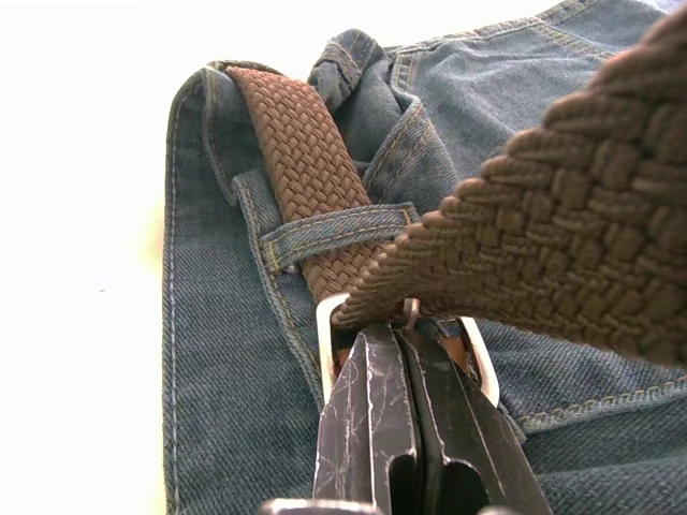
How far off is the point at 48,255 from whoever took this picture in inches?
About 6.2 inches
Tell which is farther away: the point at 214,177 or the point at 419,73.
The point at 419,73
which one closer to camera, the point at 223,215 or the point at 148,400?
The point at 148,400
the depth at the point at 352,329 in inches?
About 3.9 inches
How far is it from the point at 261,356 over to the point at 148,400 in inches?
About 1.4 inches
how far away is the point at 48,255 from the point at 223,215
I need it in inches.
About 2.8 inches
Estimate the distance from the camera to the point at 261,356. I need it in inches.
About 4.6 inches
